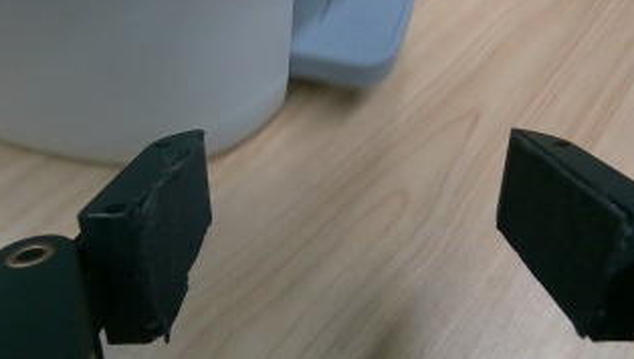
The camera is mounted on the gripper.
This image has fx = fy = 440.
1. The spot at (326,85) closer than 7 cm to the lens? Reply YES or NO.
NO.
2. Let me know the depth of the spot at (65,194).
About 14.5 cm.
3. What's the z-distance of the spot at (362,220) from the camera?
About 14.6 cm.
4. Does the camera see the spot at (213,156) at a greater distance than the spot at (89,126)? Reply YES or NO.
YES.
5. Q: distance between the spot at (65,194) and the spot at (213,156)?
About 4.9 cm.
